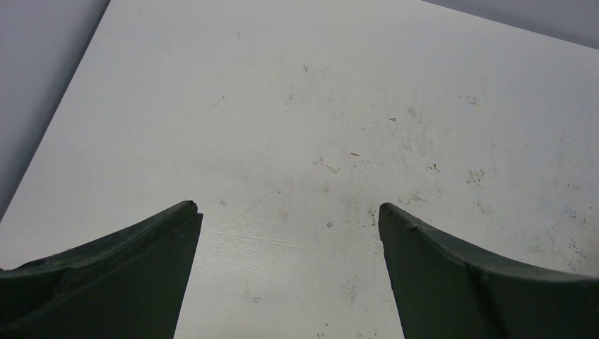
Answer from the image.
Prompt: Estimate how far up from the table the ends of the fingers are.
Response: 23.4 cm.

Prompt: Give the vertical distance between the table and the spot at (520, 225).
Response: 0.0 cm.

